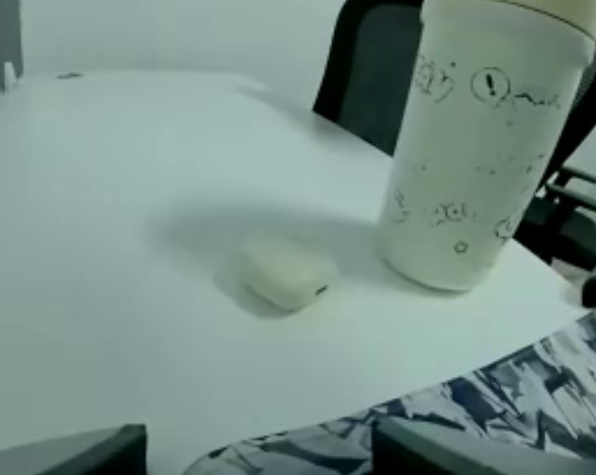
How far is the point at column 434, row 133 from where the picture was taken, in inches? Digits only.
6.7

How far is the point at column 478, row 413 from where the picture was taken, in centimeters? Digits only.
12.8

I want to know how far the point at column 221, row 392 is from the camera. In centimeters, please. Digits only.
11.7

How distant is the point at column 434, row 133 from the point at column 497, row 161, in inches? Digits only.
1.3

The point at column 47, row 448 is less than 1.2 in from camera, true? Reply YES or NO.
NO

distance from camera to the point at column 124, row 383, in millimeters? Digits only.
110

